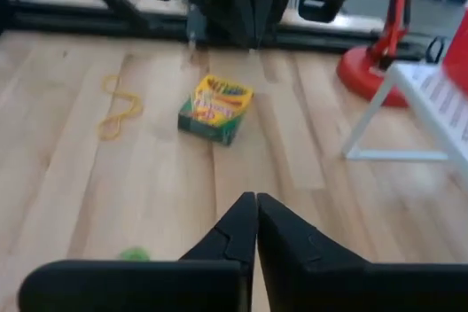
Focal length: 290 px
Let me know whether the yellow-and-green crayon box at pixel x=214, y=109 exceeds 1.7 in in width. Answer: yes
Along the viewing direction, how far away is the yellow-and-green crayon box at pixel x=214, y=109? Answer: 14.6 in or so.
